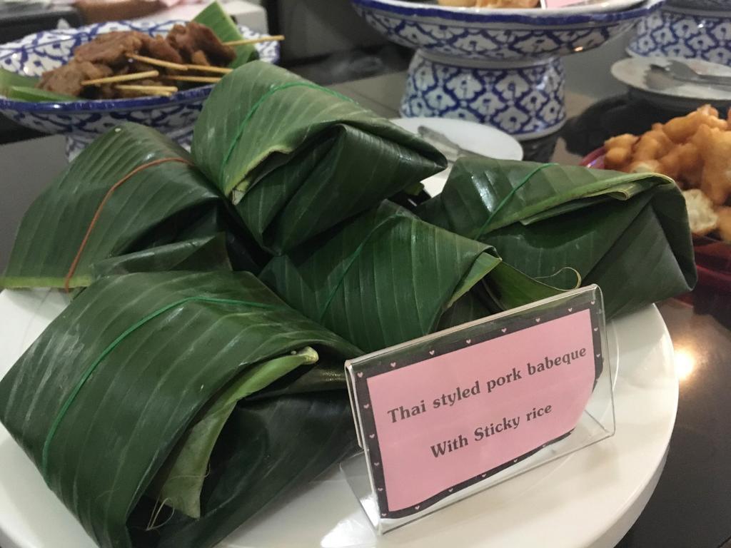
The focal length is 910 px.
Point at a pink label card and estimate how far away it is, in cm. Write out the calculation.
Position in the image: (474, 400)
Opposite edges: (368, 457), (601, 332)
Apparent size = √((601 - 368)² + (457 - 332)²) = 264 px
Real size ≈ 8.9 cm
Depth = focal length × real size / apparent size = 910 × 8.9 / 264 = 30.7 cm
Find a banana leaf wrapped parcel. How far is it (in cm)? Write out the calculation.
Position in the image: (396, 280)
Opposite edges: (260, 275), (556, 291)
Apparent size = √((556 - 260)² + (291 - 275)²) = 296 px
Real size ≈ 11.4 cm
Depth = focal length × real size / apparent size = 910 × 11.4 / 296 = 35.0 cm
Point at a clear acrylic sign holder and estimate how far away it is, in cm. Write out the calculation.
Position in the image: (455, 340)
Opposite edges: (345, 472), (606, 338)
Apparent size = √((606 - 345)² + (472 - 338)²) = 293 px
Real size ≈ 10.1 cm
Depth = focal length × real size / apparent size = 910 × 10.1 / 293 = 31.4 cm
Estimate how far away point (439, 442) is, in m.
0.306
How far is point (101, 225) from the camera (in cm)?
38.8
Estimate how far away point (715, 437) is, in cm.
37.6
